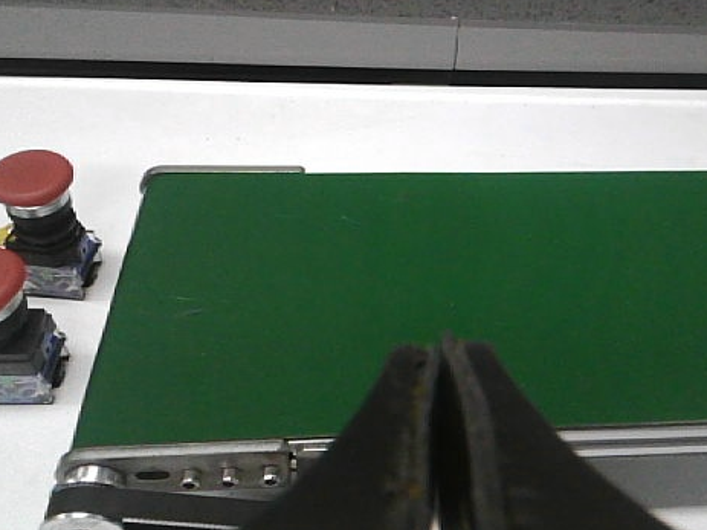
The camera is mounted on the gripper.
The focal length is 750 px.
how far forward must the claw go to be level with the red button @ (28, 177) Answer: 24.9 cm.
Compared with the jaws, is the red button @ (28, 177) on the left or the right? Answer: Left.
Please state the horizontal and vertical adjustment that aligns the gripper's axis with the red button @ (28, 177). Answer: Left by 18.8 cm, down by 3.4 cm.
